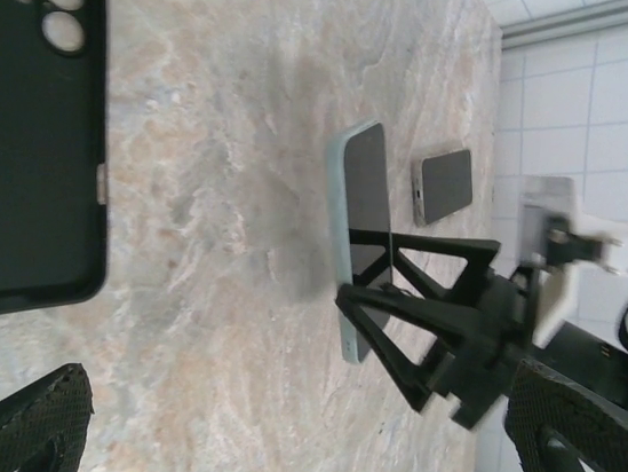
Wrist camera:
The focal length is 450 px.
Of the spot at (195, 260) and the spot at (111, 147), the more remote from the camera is the spot at (195, 260).
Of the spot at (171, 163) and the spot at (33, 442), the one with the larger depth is the spot at (171, 163).
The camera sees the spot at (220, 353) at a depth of 26.8 cm.
